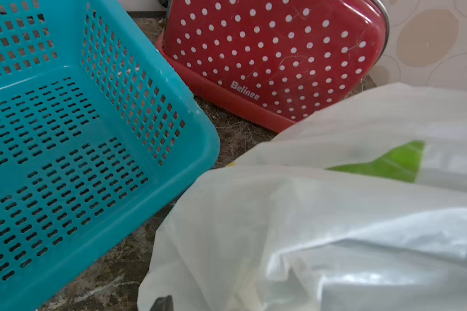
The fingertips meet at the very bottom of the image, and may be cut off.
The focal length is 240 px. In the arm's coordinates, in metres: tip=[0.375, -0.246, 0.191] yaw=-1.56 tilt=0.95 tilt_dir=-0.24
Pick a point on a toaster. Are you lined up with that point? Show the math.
Toaster: pixel (271, 44)
Where the gripper would land if it went straight down: (153, 300)
Error right in the picture ≈ 0.096 m
Error up in the picture ≈ 0.247 m
Picture right, in the arm's axes = (cos(yaw), sin(yaw)) = (cos(-1.56), sin(-1.56)) = (0.011, -1.000)
Picture up, in the arm's axes = (-sin(yaw), cos(yaw)) = (1.000, 0.011)
Move = error right × picture right + error up × picture up = 0.096 × (0.011, -1.000) + 0.247 × (1.000, 0.011) = (0.248, -0.093) m
New position = tip + move = (0.375, -0.246) + (0.248, -0.093) = (0.623, -0.339) m
Distance to move = √(0.248² + (-0.093)²) = 0.265 m
Lined up (within 0.02 m)? 0.265 ≥ 0.02, so no
